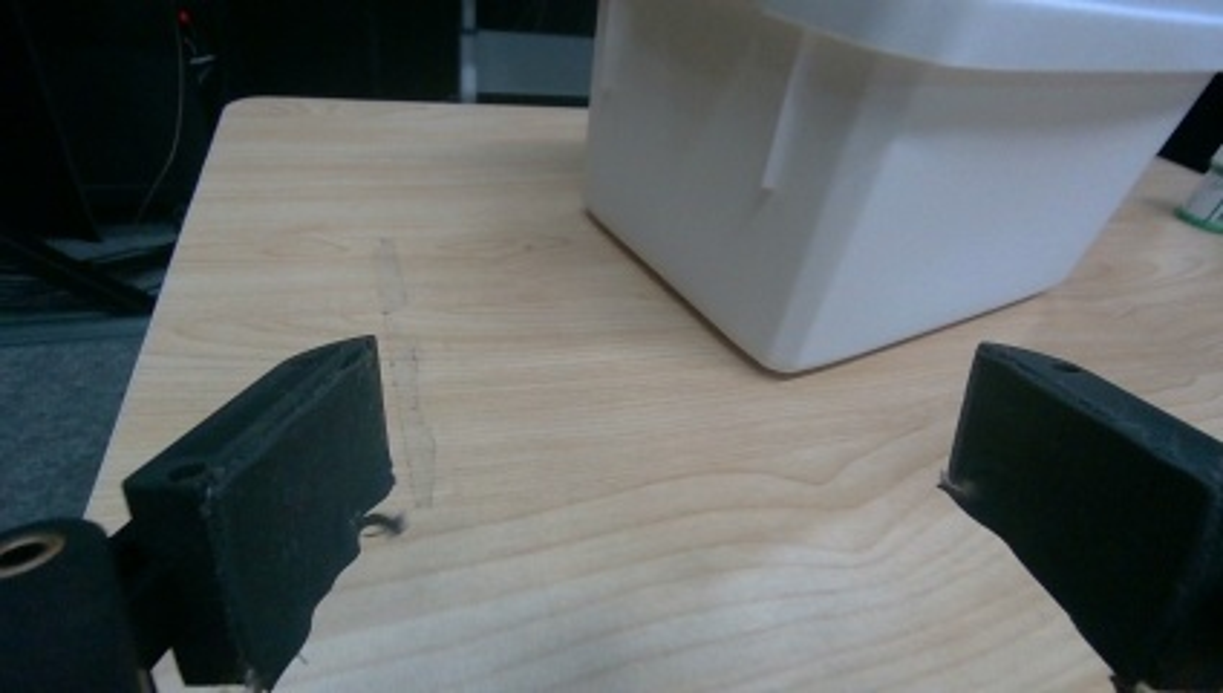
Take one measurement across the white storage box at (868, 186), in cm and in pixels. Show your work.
Real span ≈ 25.1 cm
Edges: (586, 186), (1129, 186)
Span in the image = 1129 − 586 = 543 px
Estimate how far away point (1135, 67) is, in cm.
19.6
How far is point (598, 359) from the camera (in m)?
0.233
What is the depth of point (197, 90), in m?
1.164
